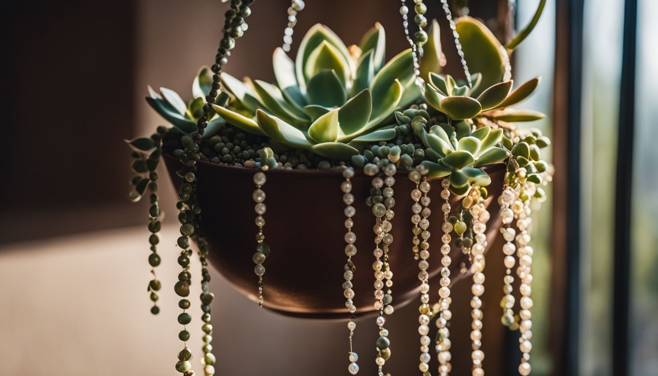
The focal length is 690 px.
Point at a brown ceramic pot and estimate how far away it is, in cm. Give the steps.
Position in the image: (315, 237)
Edge pixels: (201, 226), (491, 242)
Apparent size = sqrt((491 - 201)**2 + (242 - 226)**2) = 290 px
True size ~ 19.9 cm
Distance from the camera = focal length * true size / apparent size = 690 * 19.9 / 290 = 47.3 cm
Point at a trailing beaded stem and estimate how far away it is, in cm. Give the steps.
Position in the image: (259, 234)
Edge pixels: (259, 171), (260, 305)
Apparent size = sqrt((260 - 259)**2 + (305 - 171)**2) = 134 px
True size ~ 8.9 cm
Distance from the camera = focal length * true size / apparent size = 690 * 8.9 / 134 = 45.8 cm
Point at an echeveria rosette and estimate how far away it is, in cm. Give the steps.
Position in the image: (327, 95)
Edge pixels: (221, 114), (436, 67)
Apparent size = sqrt((436 - 221)**2 + (114 - 67)**2) = 220 px
True size ~ 17.3 cm
Distance from the camera = focal length * true size / apparent size = 690 * 17.3 / 220 = 54.3 cm
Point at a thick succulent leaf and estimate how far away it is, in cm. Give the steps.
Position in the image: (481, 51)
Edge pixels: (466, 16), (495, 83)
Apparent size = sqrt((495 - 466)**2 + (83 - 16)**2) = 73 px
True size ~ 5.9 cm
Distance from the camera = focal length * true size / apparent size = 690 * 5.9 / 73 = 55.8 cm
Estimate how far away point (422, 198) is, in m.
0.46
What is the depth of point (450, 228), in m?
0.48
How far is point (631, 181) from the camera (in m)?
0.76
